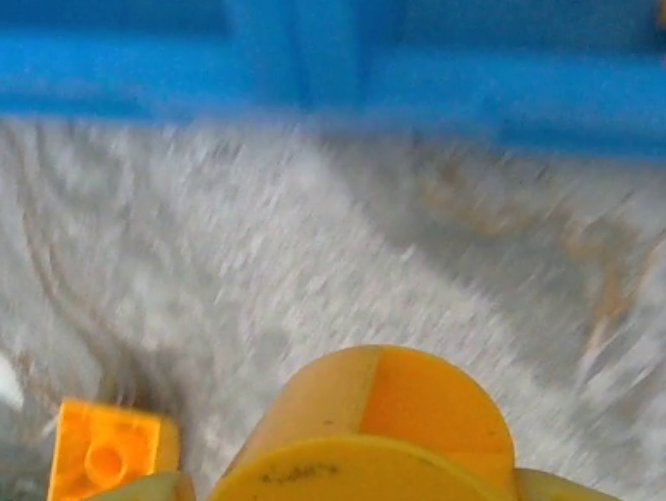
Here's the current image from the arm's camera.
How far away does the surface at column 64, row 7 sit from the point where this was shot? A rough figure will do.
Approx. 22 cm
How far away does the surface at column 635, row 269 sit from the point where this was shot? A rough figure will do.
Approx. 19 cm
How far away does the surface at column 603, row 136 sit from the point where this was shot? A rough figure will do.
Approx. 16 cm
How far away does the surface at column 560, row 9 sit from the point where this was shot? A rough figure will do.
Approx. 19 cm
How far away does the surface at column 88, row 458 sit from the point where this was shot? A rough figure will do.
Approx. 19 cm
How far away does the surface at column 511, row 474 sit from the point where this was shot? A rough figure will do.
Approx. 8 cm
